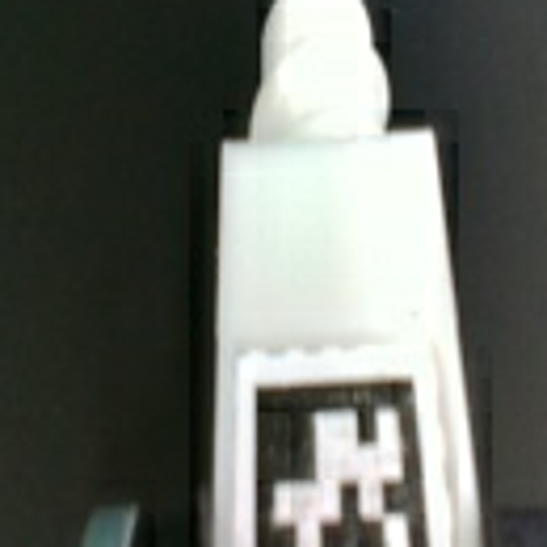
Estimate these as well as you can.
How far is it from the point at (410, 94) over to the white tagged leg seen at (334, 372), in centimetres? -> 7.2
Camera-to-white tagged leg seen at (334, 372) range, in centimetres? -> 7.3
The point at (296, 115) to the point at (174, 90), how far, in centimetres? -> 5.9
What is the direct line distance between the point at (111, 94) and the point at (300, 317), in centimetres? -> 7.8
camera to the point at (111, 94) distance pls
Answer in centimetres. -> 13.9
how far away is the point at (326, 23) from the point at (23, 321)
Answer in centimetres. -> 6.6
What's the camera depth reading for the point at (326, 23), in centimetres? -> 8.9
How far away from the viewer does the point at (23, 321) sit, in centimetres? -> 12.2
